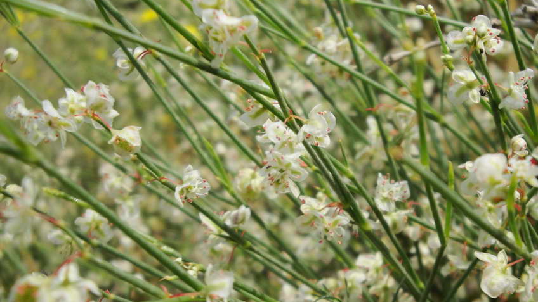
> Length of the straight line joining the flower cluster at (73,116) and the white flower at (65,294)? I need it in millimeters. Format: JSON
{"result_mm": 52}
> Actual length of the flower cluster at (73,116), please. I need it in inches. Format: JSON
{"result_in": 1.2}
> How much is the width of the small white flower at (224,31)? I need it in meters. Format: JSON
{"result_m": 0.011}
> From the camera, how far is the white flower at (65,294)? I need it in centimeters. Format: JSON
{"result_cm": 14.2}
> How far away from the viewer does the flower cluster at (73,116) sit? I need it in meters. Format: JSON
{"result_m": 0.178}
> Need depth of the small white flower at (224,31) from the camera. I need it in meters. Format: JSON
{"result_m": 0.156}
